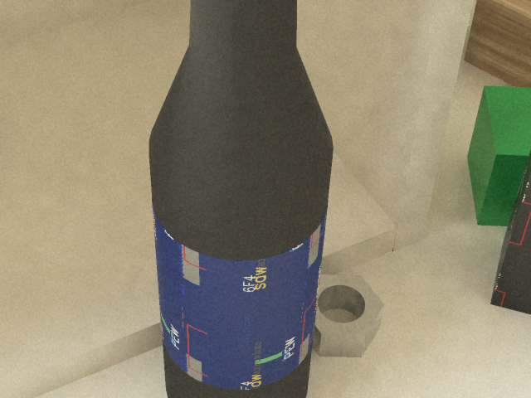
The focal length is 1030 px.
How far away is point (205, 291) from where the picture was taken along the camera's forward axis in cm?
34.7

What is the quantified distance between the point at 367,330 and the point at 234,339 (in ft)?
0.296

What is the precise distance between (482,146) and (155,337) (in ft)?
0.598

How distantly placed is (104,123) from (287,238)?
0.700 feet

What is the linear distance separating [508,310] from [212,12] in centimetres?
24.3

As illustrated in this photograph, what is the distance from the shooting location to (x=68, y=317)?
43.5 centimetres

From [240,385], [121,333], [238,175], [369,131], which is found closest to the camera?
[238,175]

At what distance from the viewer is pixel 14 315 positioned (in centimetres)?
43.5

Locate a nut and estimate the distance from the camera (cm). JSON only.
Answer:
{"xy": [353, 302], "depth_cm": 45.7}

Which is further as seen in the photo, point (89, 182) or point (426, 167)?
point (89, 182)

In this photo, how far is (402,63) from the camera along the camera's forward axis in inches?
16.64

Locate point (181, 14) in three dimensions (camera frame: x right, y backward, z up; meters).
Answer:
(-0.047, -0.582, 0.104)

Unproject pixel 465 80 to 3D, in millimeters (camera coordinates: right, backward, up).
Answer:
(112, -576, 66)

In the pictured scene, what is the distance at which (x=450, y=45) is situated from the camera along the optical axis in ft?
1.329

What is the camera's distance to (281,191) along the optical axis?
0.315 meters

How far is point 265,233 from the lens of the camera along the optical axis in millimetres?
324

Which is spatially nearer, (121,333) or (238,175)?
(238,175)

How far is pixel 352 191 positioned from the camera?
49.1 centimetres
